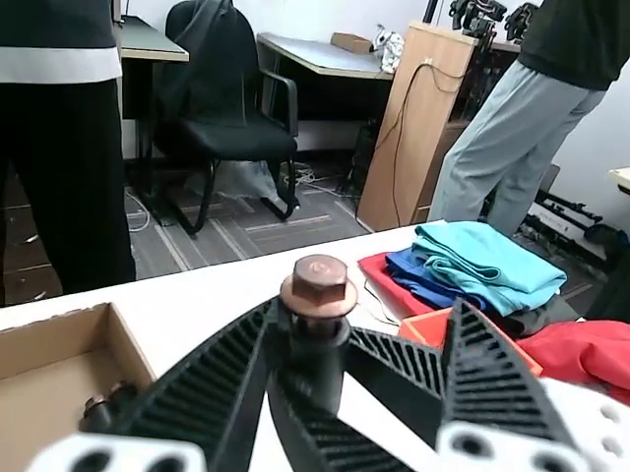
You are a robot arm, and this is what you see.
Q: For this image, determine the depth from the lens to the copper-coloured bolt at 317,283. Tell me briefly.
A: Maybe 0.12 m.
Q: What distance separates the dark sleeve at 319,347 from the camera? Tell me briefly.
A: 0.13 m, roughly.
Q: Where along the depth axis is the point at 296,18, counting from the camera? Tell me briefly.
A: I'd estimate 2.43 m.
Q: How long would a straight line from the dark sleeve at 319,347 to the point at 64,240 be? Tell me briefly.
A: Around 1.01 m.
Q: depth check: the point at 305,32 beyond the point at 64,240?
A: yes
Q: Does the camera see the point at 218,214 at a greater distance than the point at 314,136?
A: no
